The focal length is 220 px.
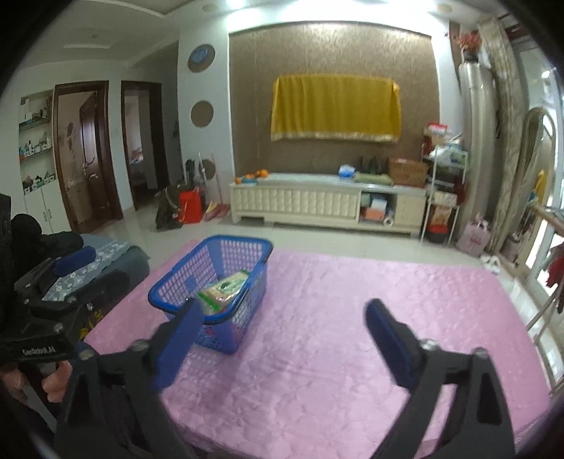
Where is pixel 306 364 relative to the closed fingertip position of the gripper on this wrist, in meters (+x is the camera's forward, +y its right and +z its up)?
(0.210, 0.041, -0.185)

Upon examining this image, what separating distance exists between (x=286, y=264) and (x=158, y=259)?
126.9cm

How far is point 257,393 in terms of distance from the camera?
0.287 meters

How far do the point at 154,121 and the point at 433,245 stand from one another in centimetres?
403.5

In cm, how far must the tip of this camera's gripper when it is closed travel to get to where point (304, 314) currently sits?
34.8

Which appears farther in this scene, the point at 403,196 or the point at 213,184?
the point at 213,184

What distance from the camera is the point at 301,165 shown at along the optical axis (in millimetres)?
1937

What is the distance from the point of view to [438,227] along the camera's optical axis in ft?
4.809

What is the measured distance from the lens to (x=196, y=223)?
201.6 centimetres

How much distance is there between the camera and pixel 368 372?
1.012 ft

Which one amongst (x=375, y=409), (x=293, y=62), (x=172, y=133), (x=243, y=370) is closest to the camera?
(x=375, y=409)

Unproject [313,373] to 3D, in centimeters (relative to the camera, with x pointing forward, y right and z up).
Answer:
(32.1, 5.3, -23.0)

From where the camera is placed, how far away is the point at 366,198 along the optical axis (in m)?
1.636

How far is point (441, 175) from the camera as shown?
1310 millimetres

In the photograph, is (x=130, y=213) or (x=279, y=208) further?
(x=130, y=213)

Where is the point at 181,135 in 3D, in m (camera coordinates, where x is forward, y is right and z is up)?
(1.987, -1.129, 1.162)

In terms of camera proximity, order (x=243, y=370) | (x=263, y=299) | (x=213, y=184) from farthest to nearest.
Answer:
1. (x=213, y=184)
2. (x=263, y=299)
3. (x=243, y=370)

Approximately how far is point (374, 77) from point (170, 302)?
2106 millimetres

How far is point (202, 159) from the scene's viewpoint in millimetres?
2069

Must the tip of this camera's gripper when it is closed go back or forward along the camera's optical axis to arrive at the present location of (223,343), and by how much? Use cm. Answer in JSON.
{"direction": "forward", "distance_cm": 20.7}

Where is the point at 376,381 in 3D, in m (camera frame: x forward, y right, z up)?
(0.289, 0.162, -0.244)

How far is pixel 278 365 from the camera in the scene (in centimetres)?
33.8

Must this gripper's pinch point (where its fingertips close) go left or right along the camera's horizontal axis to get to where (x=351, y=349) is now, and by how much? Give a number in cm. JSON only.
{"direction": "right", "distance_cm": 13.0}

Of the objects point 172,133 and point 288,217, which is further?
point 172,133

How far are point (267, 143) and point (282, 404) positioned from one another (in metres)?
2.029

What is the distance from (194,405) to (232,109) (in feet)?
7.330

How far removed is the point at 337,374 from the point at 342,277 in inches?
11.21
